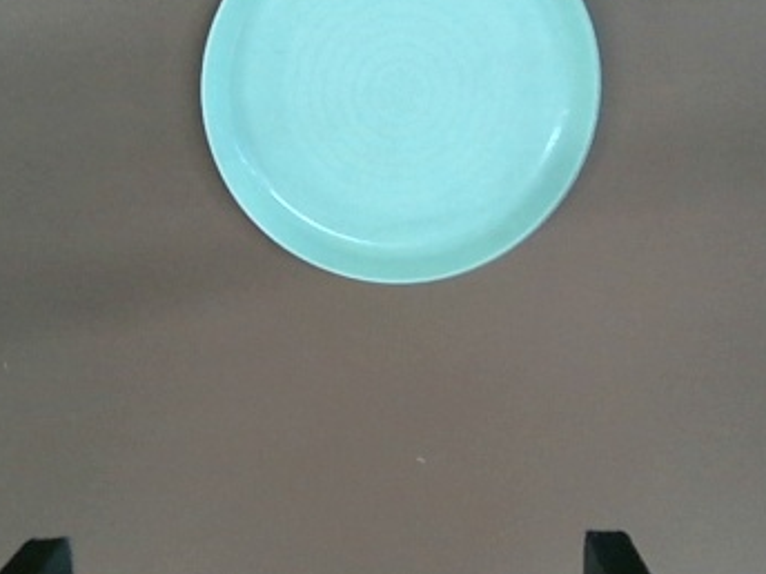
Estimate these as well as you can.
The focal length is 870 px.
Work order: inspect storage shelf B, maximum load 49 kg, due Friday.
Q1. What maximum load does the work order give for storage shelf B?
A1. 49 kg

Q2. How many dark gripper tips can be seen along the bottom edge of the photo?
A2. Two

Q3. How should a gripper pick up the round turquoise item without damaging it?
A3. Gently, by the rim

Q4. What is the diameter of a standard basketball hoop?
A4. 18 inches (about 46 cm)

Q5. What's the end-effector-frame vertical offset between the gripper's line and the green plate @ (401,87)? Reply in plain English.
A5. A correction of 0.106 metres up.

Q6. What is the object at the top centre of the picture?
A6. It is a round, light turquoise plate.

